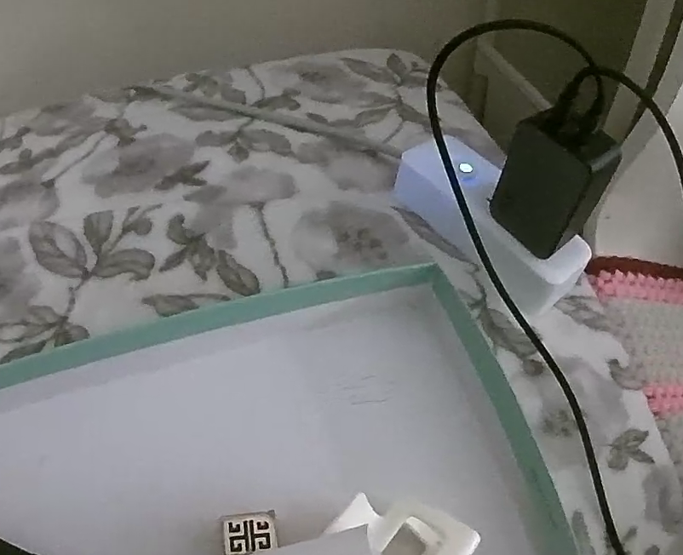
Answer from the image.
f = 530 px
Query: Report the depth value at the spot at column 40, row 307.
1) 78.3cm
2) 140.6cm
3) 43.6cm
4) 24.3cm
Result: 4
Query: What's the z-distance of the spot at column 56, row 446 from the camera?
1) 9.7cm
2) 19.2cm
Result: 2
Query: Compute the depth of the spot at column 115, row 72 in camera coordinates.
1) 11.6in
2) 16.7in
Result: 2
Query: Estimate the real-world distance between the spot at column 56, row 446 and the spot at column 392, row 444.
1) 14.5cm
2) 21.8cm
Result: 1
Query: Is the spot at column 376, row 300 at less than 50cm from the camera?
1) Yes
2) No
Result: 1
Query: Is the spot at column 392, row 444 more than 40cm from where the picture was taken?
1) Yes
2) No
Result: 2
